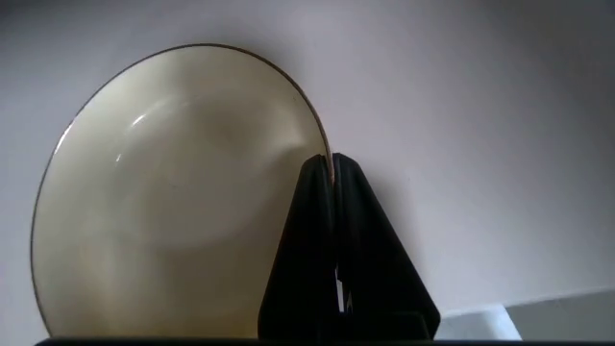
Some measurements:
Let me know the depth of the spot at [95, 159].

18.8 cm

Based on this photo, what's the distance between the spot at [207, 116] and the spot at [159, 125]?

3.1 cm

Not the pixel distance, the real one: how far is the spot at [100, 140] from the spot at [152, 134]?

3.0 cm

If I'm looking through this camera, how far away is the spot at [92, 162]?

18.8 cm

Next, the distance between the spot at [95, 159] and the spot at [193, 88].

7.2 cm

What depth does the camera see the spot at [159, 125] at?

19.7 cm

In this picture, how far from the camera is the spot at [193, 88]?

19.3 cm

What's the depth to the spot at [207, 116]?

19.5 cm

